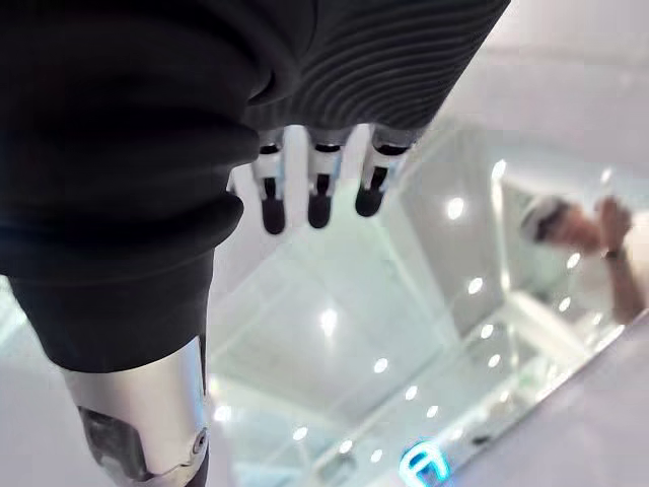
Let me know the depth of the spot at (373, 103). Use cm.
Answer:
9.1
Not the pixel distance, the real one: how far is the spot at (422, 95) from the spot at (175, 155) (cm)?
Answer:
7.6
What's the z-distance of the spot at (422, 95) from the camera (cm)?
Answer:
9.0
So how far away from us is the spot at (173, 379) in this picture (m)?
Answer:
0.063
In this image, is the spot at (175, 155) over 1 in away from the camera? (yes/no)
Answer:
Yes.
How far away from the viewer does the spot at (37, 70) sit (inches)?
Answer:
1.4
